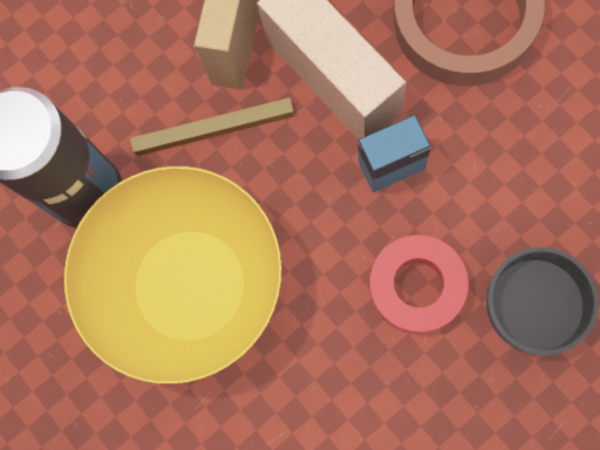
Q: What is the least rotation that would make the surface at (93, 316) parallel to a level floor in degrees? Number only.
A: 65
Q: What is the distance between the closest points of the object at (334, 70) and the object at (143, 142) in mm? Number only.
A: 17
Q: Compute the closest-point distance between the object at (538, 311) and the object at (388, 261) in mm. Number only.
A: 12
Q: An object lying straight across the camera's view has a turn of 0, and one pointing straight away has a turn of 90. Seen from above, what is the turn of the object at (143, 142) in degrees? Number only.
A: 13
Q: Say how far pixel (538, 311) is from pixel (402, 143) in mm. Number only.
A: 140
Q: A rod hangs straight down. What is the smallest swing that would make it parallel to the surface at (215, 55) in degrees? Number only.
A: 0
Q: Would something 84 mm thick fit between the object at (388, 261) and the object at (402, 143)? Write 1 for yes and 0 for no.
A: 0
